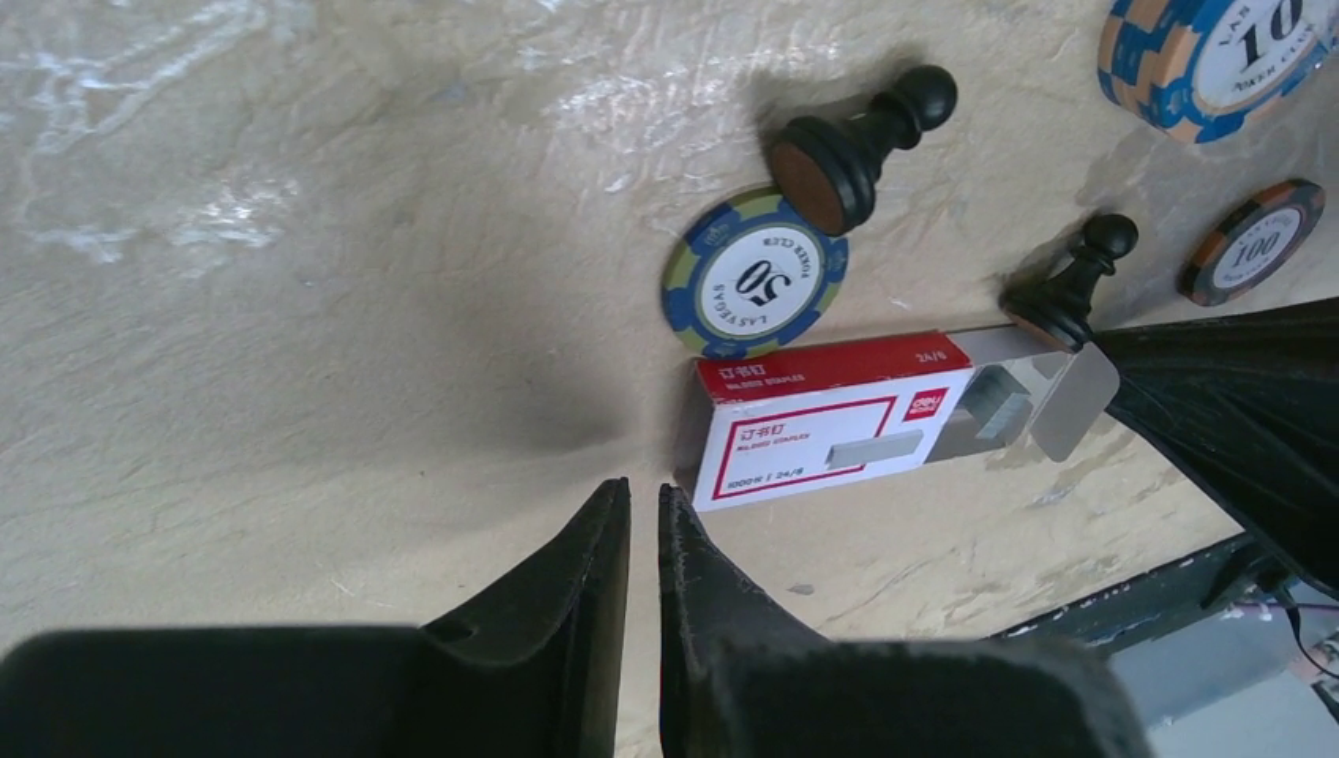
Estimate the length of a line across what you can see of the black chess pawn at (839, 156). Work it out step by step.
True size ~ 2.9 cm
Edges: (797, 209), (907, 72)
Apparent size = sqrt((907 - 797)**2 + (209 - 72)**2) = 176 px
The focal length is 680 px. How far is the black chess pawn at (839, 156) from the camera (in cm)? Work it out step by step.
Depth = focal length * true size / apparent size = 680 * 2.9 / 176 = 11.2 cm
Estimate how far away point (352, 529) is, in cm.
14.9
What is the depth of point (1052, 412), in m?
0.190
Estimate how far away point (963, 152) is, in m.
0.135
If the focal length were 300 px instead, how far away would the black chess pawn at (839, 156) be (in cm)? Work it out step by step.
Depth = focal length * true size / apparent size = 300 * 2.9 / 176 = 4.9 cm
